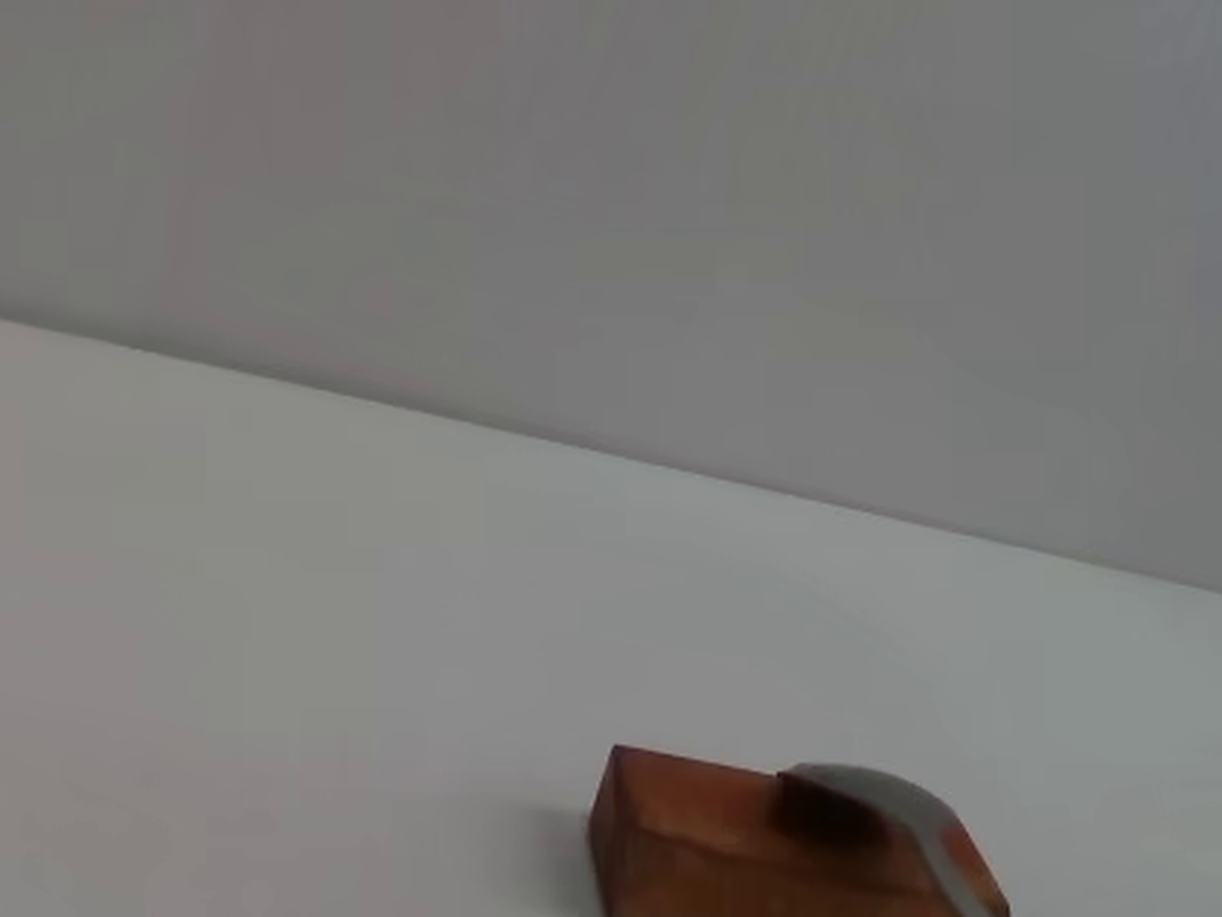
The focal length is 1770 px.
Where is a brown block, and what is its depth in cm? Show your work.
Position in the image: (702, 866)
Edges: (591, 832), (937, 896)
Size in pixels = sqrt((937 - 591)^2 + (896 - 832)^2) = 352 px
True size: about 5.4 cm
Depth = focal length * true size / size in pixels = 1770 * 5.4 / 352 = 27.2 cm
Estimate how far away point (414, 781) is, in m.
0.29
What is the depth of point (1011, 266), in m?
0.52
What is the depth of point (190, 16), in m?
0.44
